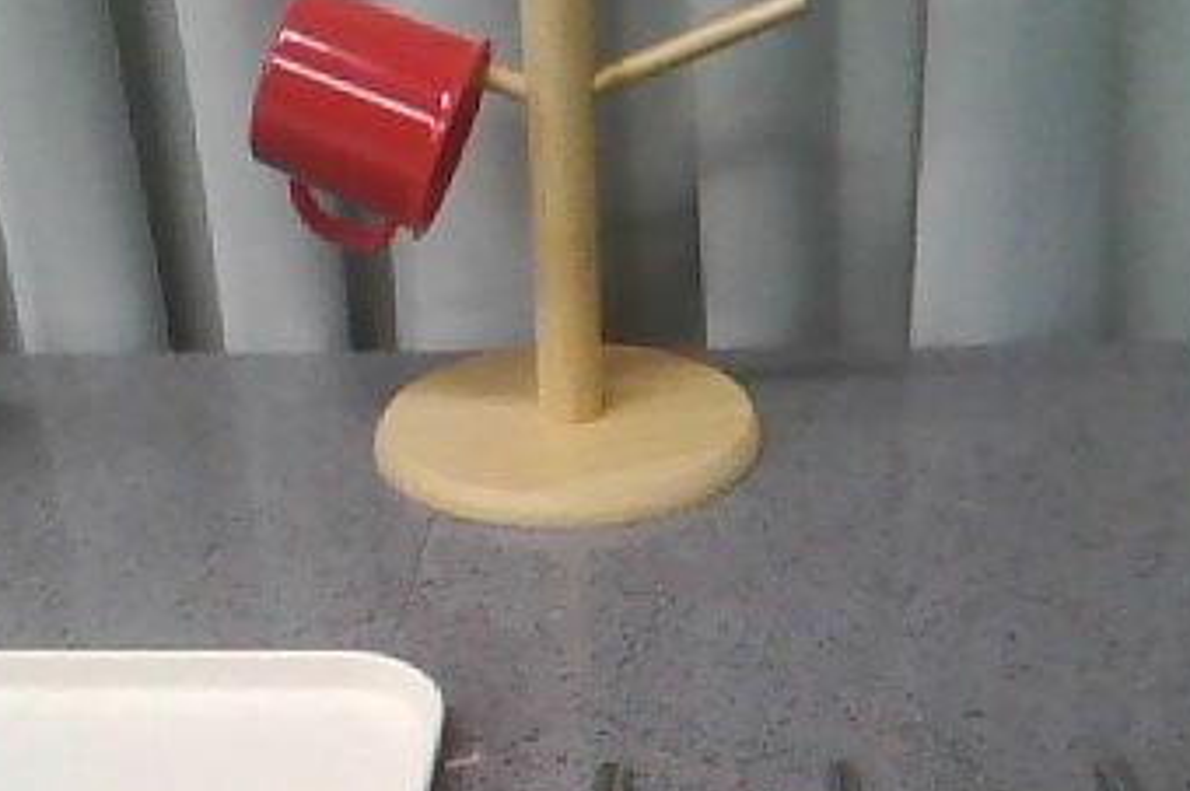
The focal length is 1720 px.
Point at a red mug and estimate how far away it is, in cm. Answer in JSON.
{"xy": [369, 92], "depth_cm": 57.8}
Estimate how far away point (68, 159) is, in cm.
73.9
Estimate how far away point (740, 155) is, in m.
0.71
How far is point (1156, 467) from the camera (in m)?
0.63
